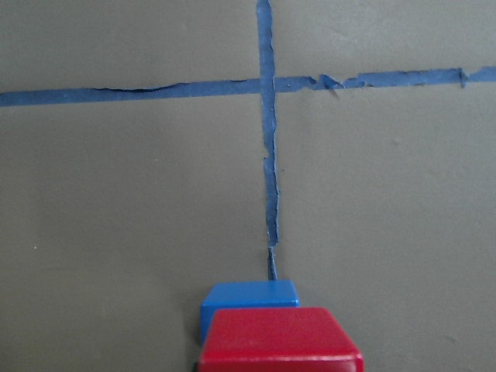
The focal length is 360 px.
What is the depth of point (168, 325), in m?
0.228
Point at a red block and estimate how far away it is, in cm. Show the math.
Location: (283, 339)
Opposite edges: (206, 339), (350, 339)
Span in the image = 350 - 206 = 144 px
Physical span ≈ 4.9 cm
Distance = focal length * physical span / span in the image = 360 * 4.9 / 144 = 12.3 cm
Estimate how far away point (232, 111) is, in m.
0.235
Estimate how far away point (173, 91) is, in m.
0.237
